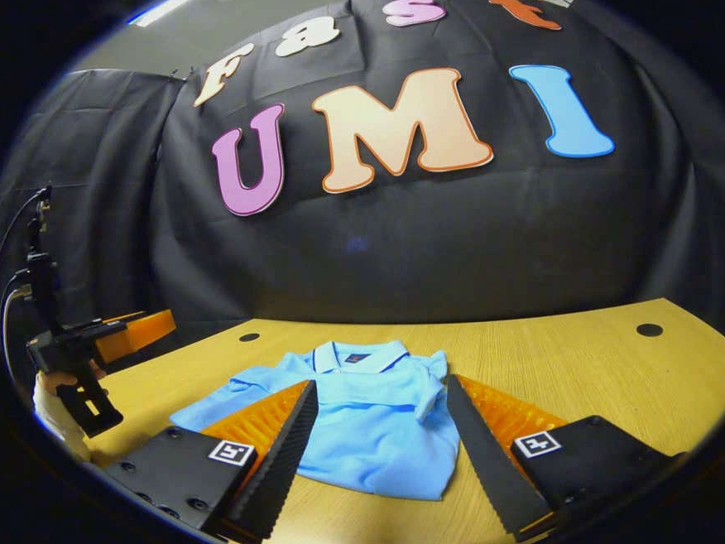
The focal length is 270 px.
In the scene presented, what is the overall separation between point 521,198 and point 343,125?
40.8 centimetres

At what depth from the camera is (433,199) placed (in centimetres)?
47.5

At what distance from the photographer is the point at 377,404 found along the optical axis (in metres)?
0.268

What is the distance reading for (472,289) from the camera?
48.8cm

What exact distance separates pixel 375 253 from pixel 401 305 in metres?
0.134

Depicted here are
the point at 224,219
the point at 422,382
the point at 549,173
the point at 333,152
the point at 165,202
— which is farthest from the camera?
the point at 165,202

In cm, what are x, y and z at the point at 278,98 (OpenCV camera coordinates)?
(-23.3, -51.3, 53.1)

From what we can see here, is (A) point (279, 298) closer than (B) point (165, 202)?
Yes

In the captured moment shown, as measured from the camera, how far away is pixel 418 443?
7.55 inches

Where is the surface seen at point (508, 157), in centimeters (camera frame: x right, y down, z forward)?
(27.3, -24.7, 40.4)

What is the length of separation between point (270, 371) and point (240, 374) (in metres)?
0.062

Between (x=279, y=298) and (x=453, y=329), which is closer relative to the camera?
(x=453, y=329)

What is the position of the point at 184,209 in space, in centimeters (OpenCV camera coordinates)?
(-57.7, -22.2, 69.3)

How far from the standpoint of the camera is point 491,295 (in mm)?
476

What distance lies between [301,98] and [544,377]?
2.603 ft

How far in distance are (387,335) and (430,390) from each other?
23.9cm

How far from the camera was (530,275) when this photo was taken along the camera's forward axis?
1.435 ft

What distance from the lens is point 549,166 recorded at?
37.5 centimetres

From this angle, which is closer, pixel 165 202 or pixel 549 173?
pixel 549 173

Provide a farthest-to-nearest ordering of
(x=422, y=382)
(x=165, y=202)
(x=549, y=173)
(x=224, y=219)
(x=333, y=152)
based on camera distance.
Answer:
1. (x=165, y=202)
2. (x=224, y=219)
3. (x=333, y=152)
4. (x=549, y=173)
5. (x=422, y=382)

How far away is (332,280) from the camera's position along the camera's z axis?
58.8 cm

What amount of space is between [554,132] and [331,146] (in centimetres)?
47.5

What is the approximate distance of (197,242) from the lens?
27.54 inches
